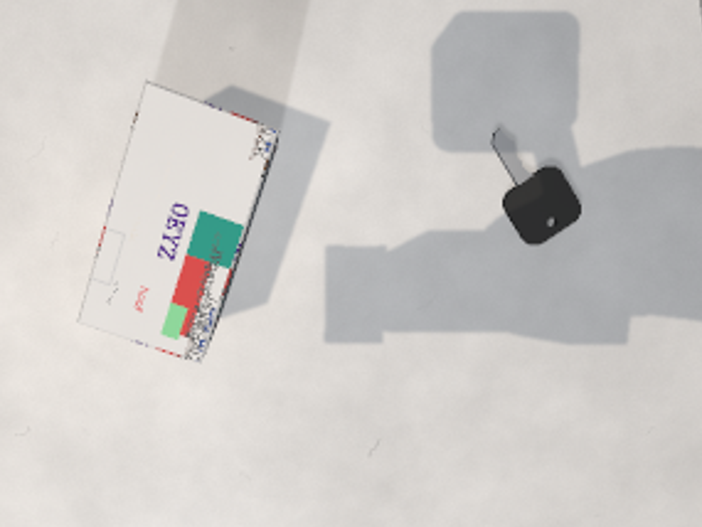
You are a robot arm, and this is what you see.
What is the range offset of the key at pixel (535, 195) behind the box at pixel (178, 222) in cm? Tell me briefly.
Just about 9.2 cm.

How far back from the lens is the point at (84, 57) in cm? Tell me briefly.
Roughly 26.6 cm.

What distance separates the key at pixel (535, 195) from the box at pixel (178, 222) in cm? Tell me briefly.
Best guess: 16.0 cm.

